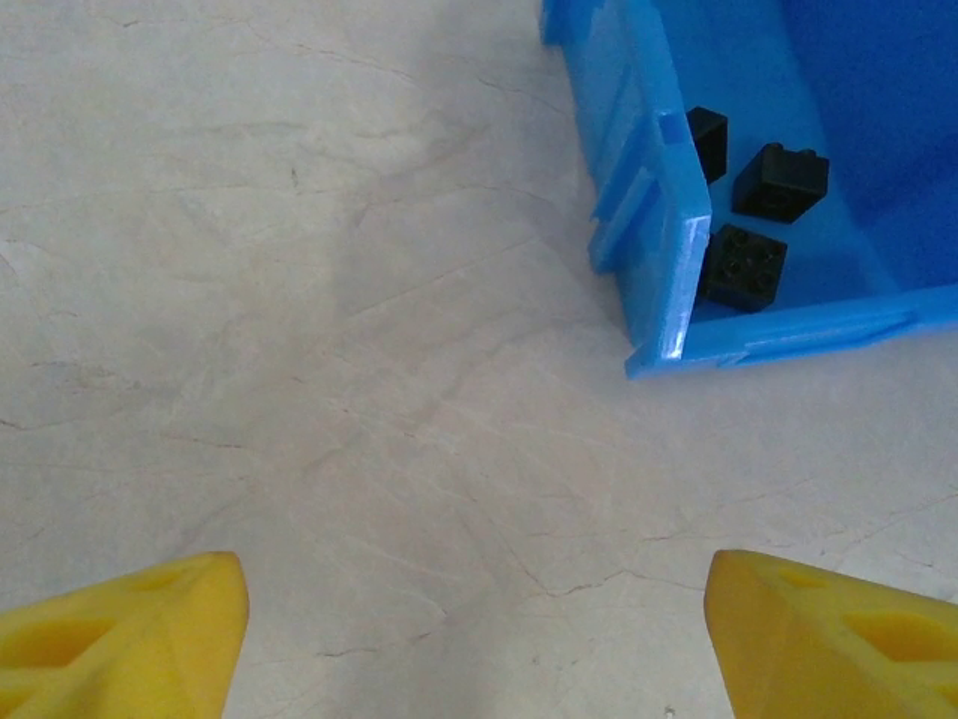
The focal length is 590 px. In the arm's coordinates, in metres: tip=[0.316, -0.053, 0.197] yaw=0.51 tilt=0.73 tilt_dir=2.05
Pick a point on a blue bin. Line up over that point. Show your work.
Blue bin: at (849, 81)
Going straight down, the gripper lands at: (459, 548)
Offset right in the image ~ 0.184 m
Offset up in the image ~ 0.212 m
Image right, in the arm's axes = (cos(yaw), sin(yaw)) = (cos(0.51), sin(0.51)) = (0.873, 0.488)
Image up, in the arm's axes = (-sin(yaw), cos(yaw)) = (-0.488, 0.873)
Move = offset right * image right + offset up * image up = 0.184 * (0.873, 0.488) + 0.212 * (-0.488, 0.873) = (0.057, 0.275) m
Goal = tip + move = (0.316, -0.053) + (0.057, 0.275) = (0.373, 0.222) m
Distance to move = sqrt(0.057**2 + 0.275**2) = 0.281 m
Lined up already (within 0.02 m)? 0.281 >= 0.02, so no
